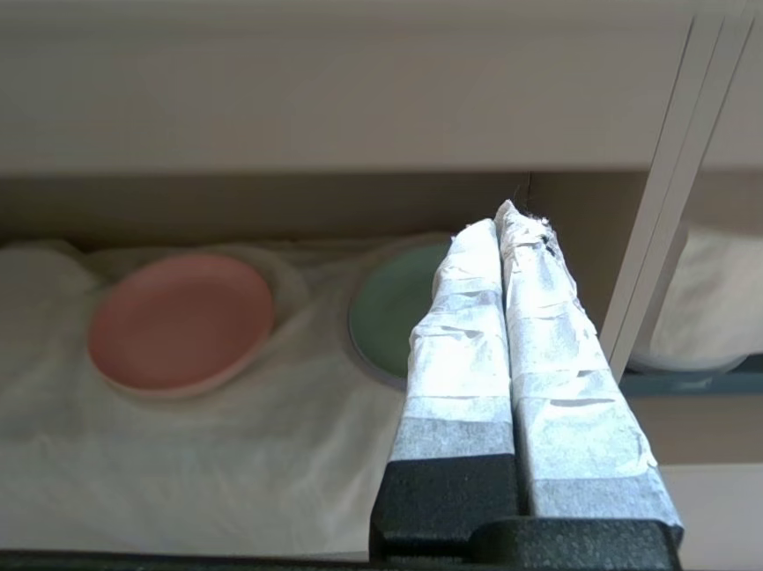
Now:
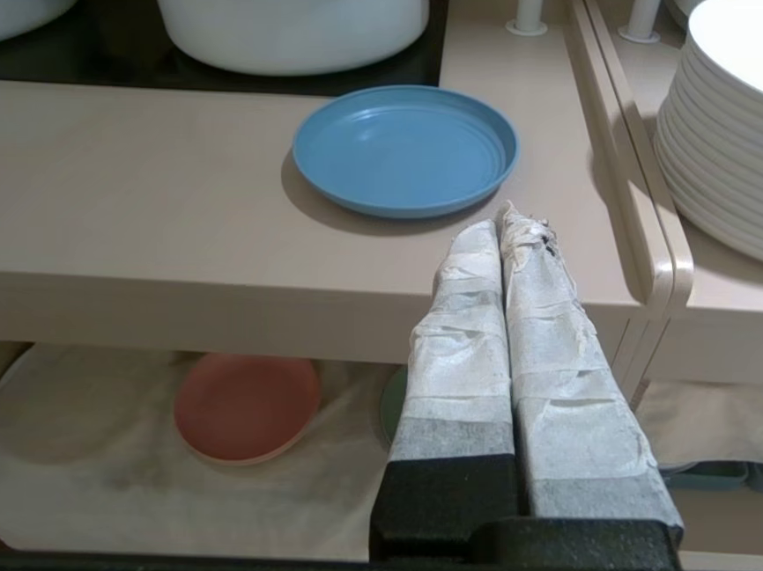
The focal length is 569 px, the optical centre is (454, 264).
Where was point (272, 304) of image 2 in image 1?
[129, 39]
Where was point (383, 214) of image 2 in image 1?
out of view
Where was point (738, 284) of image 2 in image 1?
out of view
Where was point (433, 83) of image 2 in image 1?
out of view
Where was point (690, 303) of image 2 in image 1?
out of view
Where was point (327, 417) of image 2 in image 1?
[284, 336]
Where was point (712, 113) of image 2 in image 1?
out of view
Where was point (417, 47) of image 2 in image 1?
out of view
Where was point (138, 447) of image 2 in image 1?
[45, 388]
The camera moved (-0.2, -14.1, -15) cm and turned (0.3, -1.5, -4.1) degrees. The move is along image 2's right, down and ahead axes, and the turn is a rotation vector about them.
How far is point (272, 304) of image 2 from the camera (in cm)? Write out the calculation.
Match in image 1: (129, 39)
Lens distortion: small
Without the rotation = (129, 39) rotated by (-0.3, 1.5, 4.1) degrees = (166, 24)
Disparity in y = 24 - 304 = -280 px
Pixels from centre = 24 - 264 = -240 px
Depth = (focal length * move down - pixels from centre * move ahead) / disparity = (569 * (-14.1) - (-240) * (-15)) / (-280) = (-8022.9 - 3600) / (-280) = -11622.9 / (-280) = 41.5 cm
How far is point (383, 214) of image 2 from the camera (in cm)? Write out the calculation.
Match in image 1: out of view, so can't triangulate
Depth by eye ≈ 43.3 cm
